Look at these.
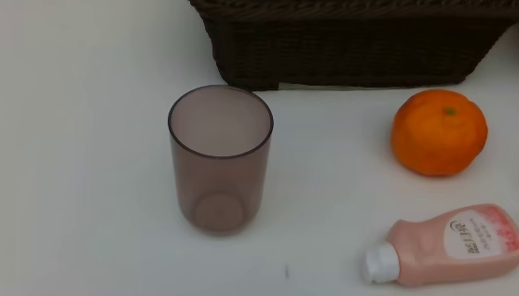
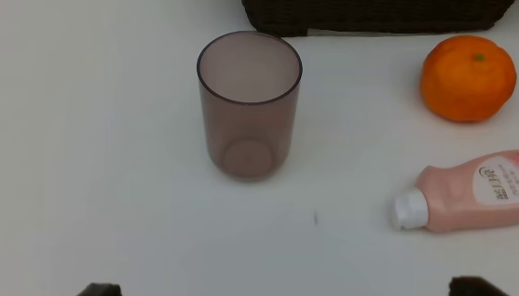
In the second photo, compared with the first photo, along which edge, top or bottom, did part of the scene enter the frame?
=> Bottom.
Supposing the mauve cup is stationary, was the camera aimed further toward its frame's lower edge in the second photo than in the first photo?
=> Yes.
